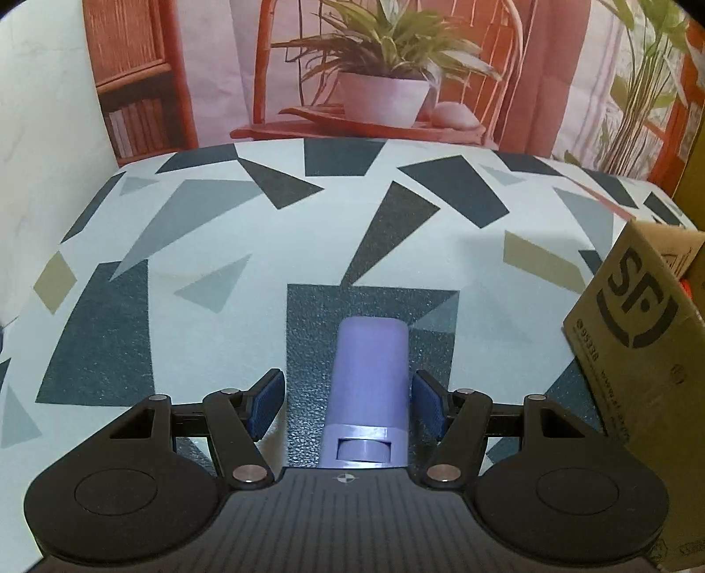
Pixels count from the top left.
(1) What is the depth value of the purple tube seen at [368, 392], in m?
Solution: approximately 0.135 metres
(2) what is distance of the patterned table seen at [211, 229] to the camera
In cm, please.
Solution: approximately 25.5 centimetres
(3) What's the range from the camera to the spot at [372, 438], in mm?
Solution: approximately 119 millimetres
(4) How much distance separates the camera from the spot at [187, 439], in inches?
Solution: approximately 5.6 inches
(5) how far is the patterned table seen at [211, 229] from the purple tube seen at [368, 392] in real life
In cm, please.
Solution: approximately 19.5 centimetres
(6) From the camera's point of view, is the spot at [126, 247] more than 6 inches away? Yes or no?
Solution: yes
